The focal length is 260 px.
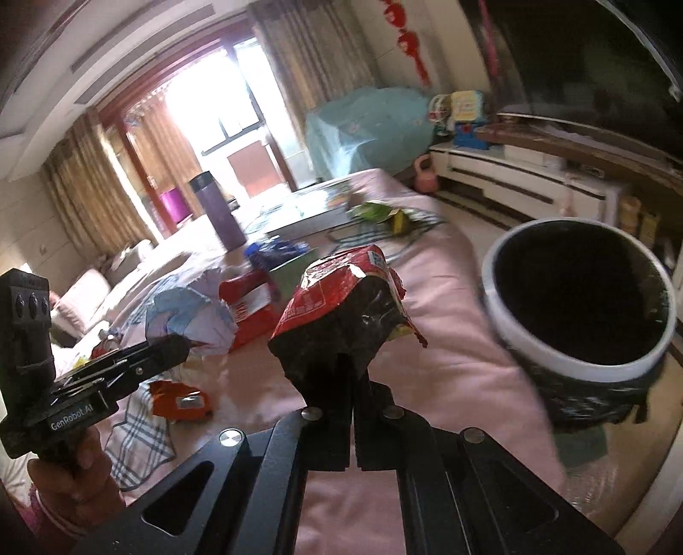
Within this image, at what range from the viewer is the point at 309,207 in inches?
19.18

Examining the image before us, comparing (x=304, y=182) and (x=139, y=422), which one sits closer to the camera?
(x=139, y=422)

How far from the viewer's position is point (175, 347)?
13.7 centimetres

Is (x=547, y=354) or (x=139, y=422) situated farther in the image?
(x=139, y=422)

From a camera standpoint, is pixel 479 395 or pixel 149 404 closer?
pixel 479 395

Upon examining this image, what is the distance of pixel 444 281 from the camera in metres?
0.24

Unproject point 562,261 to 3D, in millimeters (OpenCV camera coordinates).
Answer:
(248, -37, 225)

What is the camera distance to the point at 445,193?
1518mm

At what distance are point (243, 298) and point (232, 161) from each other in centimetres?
376.1

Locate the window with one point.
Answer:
(222,124)

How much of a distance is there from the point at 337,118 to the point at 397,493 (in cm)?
207.3

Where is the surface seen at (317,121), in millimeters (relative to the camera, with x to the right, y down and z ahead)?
(-239, -1397, 1801)

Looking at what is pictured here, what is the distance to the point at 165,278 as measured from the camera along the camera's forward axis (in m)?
0.62

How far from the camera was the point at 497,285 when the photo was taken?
0.632ft

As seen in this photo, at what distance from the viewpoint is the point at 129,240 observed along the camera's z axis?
6.368 feet

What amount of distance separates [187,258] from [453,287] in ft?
5.13

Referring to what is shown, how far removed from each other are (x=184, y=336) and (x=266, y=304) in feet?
0.45

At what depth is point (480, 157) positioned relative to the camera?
106.2 centimetres

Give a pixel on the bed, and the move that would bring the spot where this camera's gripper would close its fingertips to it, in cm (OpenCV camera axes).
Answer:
[448,342], offset (7.8, 0.2, 6.3)
